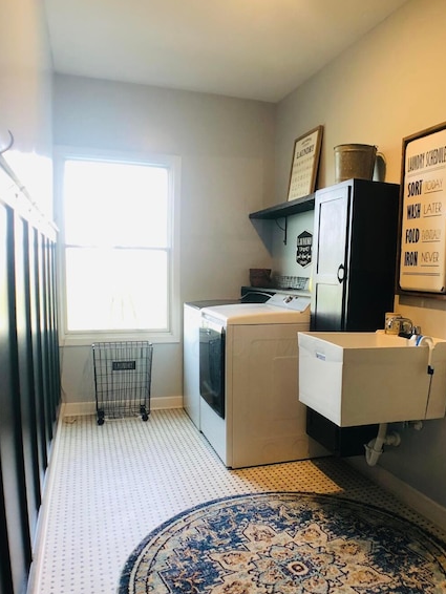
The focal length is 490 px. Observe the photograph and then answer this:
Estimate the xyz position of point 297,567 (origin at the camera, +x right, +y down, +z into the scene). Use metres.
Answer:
(0.31, 1.15, 1.96)

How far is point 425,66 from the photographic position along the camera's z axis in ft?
8.36

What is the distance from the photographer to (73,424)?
12.9ft

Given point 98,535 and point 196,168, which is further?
point 196,168

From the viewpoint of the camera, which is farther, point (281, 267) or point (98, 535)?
point (281, 267)

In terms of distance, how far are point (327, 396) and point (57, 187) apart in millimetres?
2834

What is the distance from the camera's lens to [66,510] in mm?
2490

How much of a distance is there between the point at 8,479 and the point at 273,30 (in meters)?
2.97

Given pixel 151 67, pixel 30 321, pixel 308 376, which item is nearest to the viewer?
pixel 30 321

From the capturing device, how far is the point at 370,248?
8.82ft

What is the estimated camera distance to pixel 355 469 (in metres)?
2.99

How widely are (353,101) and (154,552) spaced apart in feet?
9.44

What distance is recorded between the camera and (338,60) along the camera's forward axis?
3450 mm

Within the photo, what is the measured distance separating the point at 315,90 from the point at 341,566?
325 cm

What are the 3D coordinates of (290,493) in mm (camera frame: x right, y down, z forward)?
(380, 1114, 2662)

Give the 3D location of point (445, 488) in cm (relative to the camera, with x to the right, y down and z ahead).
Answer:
(111, 96, 230)

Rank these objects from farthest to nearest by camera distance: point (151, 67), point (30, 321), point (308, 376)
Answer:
1. point (151, 67)
2. point (308, 376)
3. point (30, 321)

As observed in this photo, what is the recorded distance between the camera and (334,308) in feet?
9.32

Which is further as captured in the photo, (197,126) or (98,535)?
(197,126)

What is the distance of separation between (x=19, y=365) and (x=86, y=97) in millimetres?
3024

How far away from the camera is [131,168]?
14.2 feet

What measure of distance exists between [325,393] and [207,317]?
1.27 meters

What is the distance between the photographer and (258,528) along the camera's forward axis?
2291 mm
